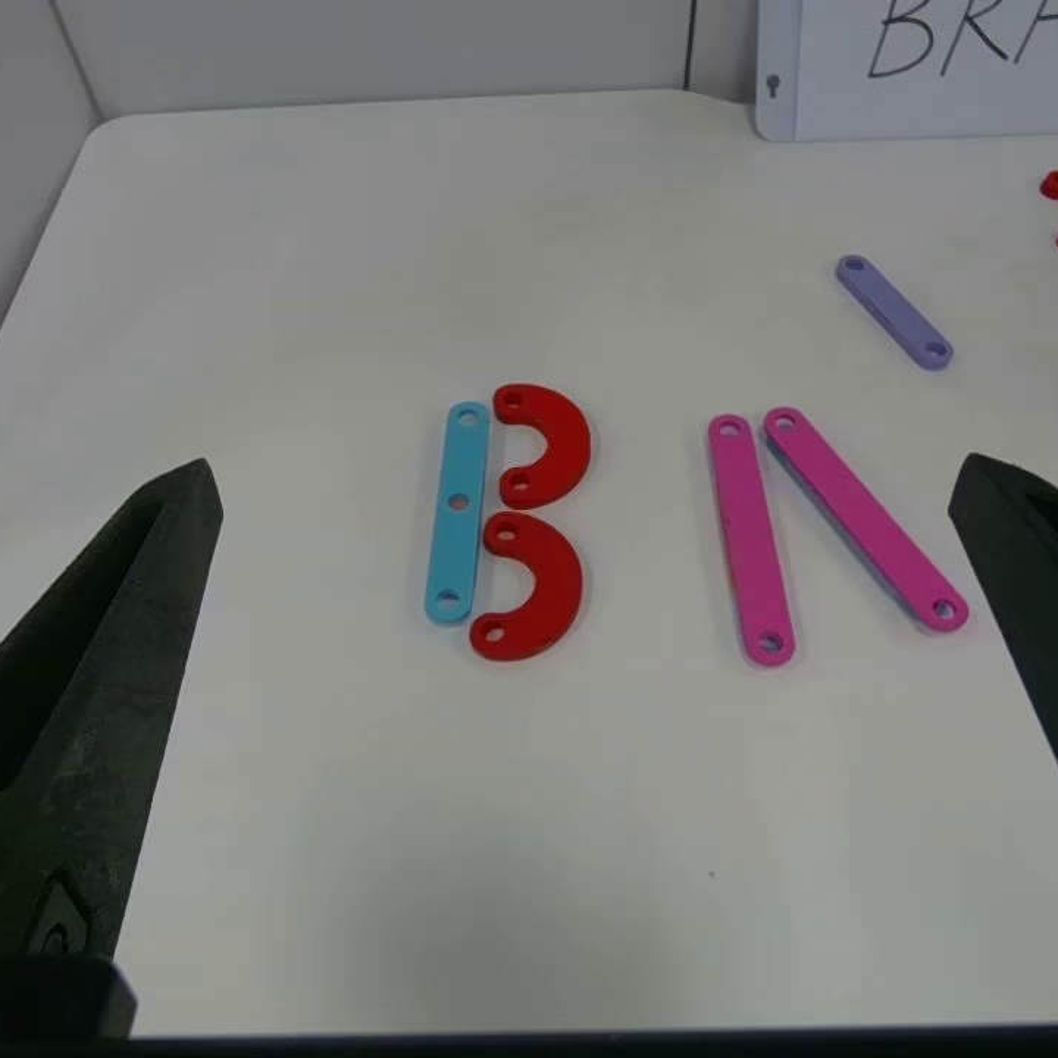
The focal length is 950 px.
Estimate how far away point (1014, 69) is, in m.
0.566
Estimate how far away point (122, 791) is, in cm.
9.0
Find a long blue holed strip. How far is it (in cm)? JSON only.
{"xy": [469, 420], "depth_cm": 44.3}
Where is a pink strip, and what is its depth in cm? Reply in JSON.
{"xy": [816, 465], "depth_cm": 41.7}
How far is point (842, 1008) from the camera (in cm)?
30.3
